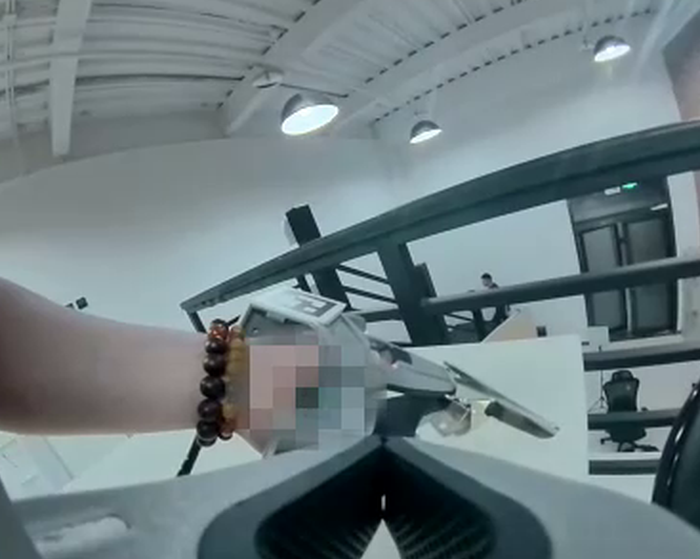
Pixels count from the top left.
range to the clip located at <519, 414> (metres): 0.22
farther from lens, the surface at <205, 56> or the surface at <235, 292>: surface at <205, 56>
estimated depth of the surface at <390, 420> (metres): 0.22
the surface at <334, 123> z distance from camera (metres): 4.61
